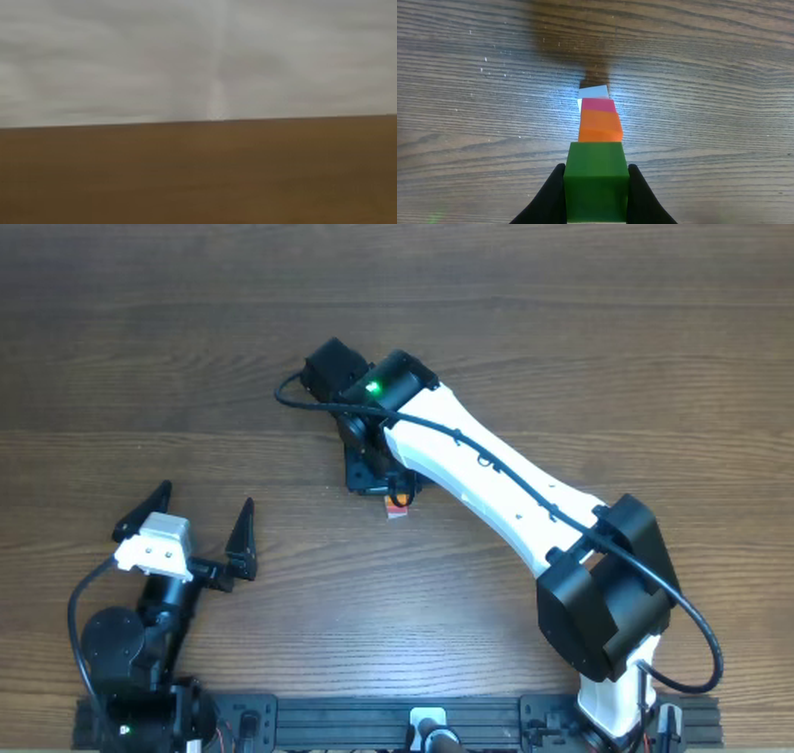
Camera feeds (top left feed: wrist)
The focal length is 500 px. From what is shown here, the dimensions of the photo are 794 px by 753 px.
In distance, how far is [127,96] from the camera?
25.64 inches

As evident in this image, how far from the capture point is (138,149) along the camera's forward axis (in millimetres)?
593

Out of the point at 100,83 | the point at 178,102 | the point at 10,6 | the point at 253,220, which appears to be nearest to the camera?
the point at 253,220

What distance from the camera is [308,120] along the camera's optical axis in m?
0.742

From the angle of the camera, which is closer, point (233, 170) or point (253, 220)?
point (253, 220)

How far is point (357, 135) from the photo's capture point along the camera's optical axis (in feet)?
2.327

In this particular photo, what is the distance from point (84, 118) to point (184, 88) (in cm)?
13.8

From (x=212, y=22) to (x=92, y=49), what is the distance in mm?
154

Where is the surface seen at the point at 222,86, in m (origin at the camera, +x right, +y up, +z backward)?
(0.031, 0.032, -0.691)

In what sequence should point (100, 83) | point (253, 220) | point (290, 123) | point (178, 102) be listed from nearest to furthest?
point (253, 220)
point (100, 83)
point (178, 102)
point (290, 123)

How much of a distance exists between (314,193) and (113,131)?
25.7 cm

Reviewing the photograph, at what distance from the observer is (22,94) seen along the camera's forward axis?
0.604m

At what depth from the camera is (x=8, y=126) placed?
2.011 feet

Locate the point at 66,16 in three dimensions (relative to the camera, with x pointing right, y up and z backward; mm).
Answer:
(-156, 112, -588)

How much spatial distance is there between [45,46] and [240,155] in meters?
0.268

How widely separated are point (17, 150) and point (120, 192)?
0.148 m

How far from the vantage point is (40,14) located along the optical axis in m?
0.578

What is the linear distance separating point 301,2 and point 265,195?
11.03 inches

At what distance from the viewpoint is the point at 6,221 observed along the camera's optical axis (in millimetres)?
423

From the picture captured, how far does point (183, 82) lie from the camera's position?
669mm

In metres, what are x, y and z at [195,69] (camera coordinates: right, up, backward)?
(-0.006, 0.054, -0.669)

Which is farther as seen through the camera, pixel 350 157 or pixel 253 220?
pixel 350 157
